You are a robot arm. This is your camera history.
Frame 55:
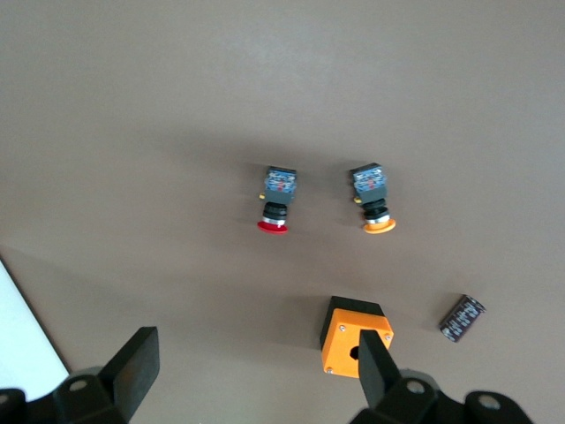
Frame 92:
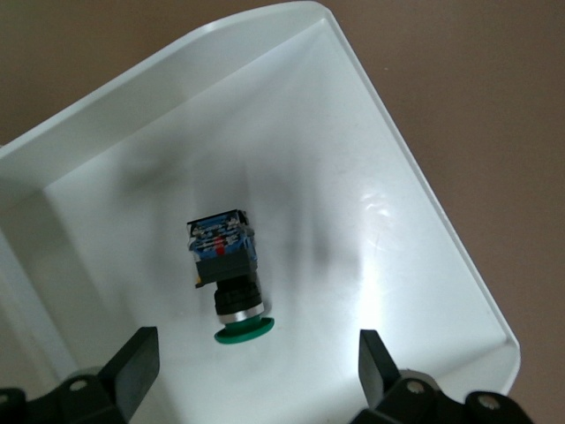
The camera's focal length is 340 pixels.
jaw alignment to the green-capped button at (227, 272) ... left 2 cm; up 2 cm
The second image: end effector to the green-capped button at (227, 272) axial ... 4 cm
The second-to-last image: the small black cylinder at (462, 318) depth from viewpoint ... 46 cm
